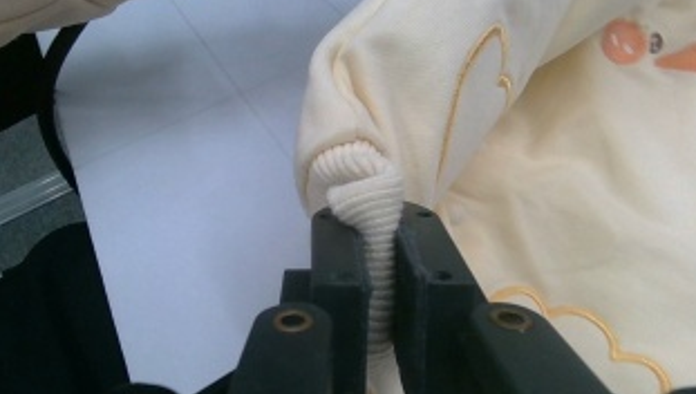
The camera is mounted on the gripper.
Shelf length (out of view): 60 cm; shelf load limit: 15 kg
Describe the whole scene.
Two black gripper jaws pinch the ribbed end of a cream sleeve, and the rest of the garment, with yellow-orange scalloped stitching and some orange decoration, spreads out to the right. A white surface with faint lines lies beneath it. Dark objects and a patch of grey floor are visible at the left.

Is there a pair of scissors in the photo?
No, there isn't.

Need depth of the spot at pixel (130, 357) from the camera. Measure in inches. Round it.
8in

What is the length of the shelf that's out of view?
60 cm

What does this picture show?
A black gripper is holding the ribbed cuff of a cream-coloured garment above a white surface.

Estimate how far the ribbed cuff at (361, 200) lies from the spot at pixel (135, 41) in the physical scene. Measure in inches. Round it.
13in

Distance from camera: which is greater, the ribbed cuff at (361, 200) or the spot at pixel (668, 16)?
The spot at pixel (668, 16)

